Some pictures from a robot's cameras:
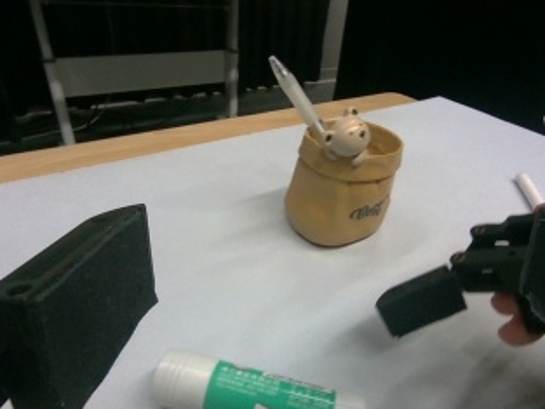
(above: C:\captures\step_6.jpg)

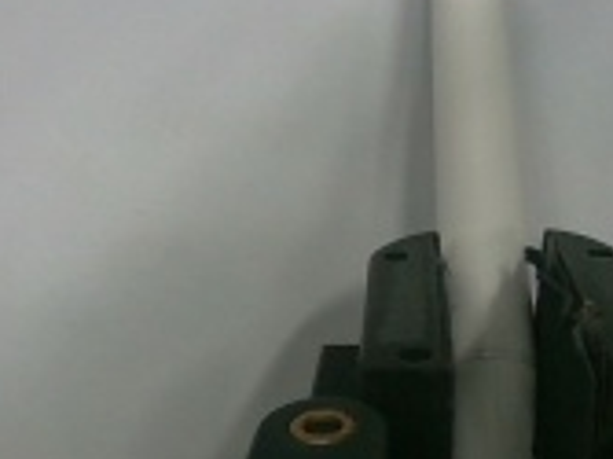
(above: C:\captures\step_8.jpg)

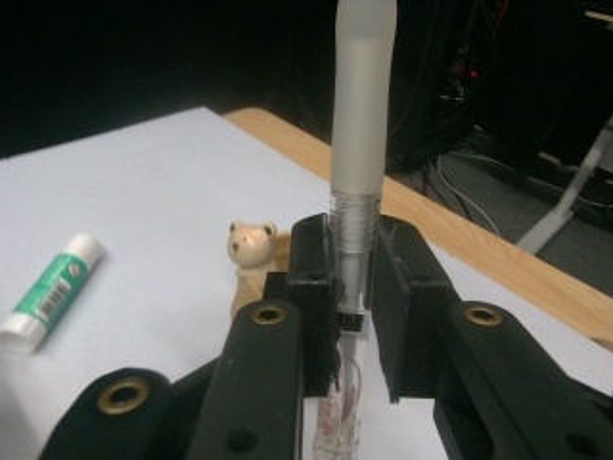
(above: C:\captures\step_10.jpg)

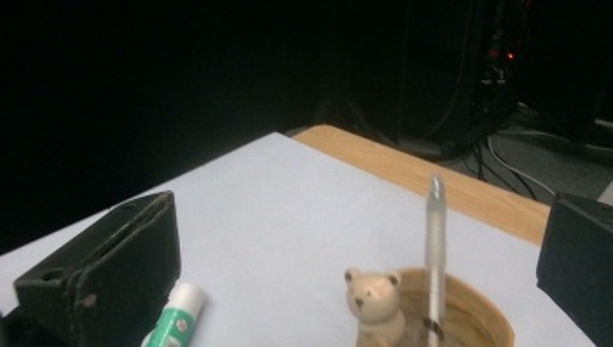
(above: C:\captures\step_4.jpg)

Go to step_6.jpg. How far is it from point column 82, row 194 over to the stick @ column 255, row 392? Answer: 0.242 m.
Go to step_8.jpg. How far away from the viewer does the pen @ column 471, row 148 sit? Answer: 0.099 m.
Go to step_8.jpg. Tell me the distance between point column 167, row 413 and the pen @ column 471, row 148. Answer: 0.057 m.
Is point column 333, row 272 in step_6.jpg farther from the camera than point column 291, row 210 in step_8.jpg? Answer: Yes.
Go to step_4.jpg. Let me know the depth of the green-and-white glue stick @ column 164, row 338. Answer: 0.259 m.
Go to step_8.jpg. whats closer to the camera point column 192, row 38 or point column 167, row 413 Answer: Point column 167, row 413.
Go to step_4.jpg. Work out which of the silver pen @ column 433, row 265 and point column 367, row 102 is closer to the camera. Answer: The silver pen @ column 433, row 265.
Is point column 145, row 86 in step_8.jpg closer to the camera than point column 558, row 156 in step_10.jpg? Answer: Yes.
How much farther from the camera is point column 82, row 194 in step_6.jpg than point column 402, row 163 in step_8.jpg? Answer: 0.199 m.
